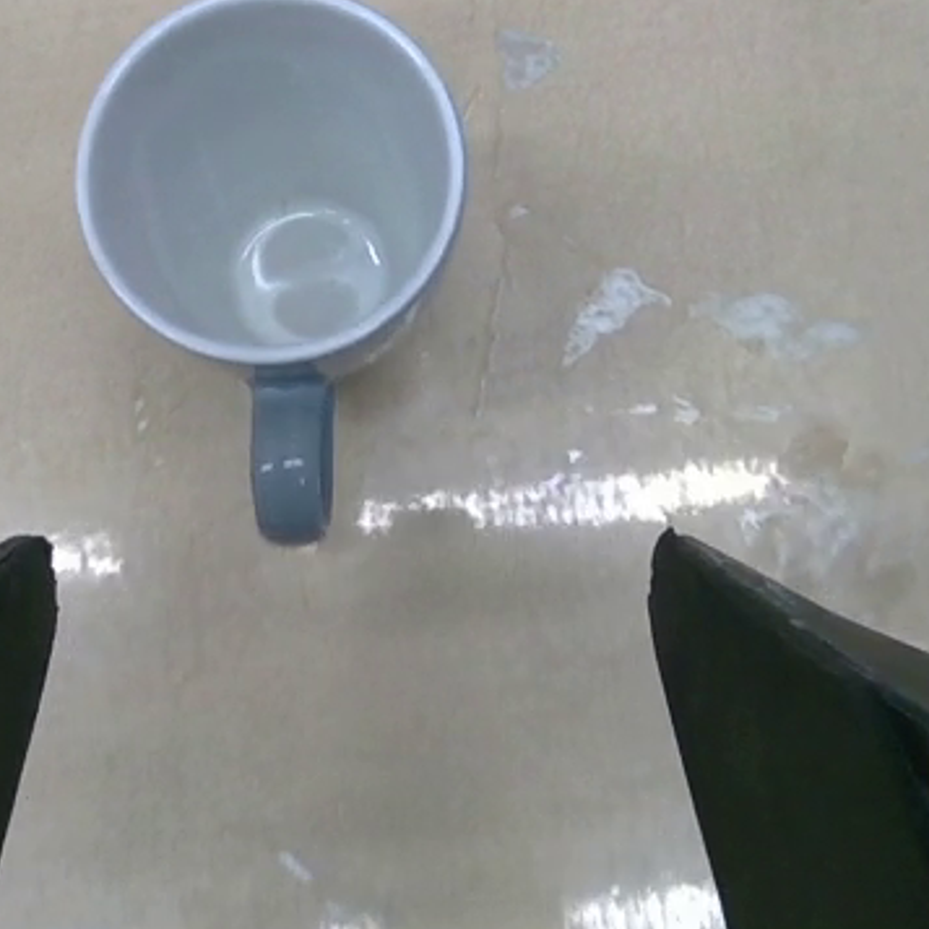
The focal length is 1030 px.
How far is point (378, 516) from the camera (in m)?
0.258
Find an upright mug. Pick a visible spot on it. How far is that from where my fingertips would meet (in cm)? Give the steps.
Where the fingertips would meet: at (349, 561), depth ≈ 14.9 cm
Upright mug: at (271, 175), depth ≈ 23.5 cm
Ahead = object depth − fingertip depth = 23.5 − 14.9 = 8.6 cm
Right of the fingertips ≈ -1.9 cm
Down from the fingertips ≈ -7.8 cm
Distance = √(ahead² + right² + down²) = √(8.6² + (-1.9)² + (-7.8)²) = 11.8 cm
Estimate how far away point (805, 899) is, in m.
0.097
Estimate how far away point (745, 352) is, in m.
0.258
